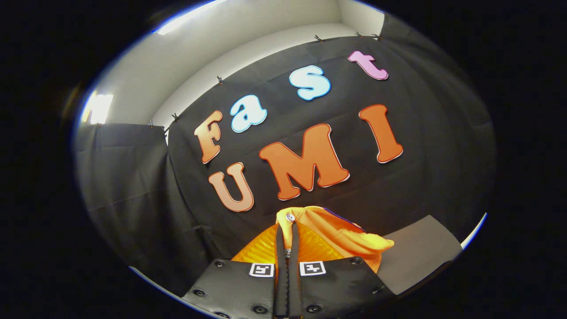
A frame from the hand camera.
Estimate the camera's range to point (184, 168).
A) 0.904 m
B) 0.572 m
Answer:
A) 0.904 m
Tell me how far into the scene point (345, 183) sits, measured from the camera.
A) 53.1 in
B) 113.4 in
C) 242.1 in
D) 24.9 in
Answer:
D) 24.9 in
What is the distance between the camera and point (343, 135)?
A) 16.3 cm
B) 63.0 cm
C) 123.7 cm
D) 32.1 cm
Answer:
B) 63.0 cm
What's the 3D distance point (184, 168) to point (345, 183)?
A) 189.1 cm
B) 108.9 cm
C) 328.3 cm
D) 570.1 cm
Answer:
B) 108.9 cm
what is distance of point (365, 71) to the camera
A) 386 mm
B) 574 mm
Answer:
B) 574 mm
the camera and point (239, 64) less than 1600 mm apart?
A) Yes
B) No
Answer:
A) Yes
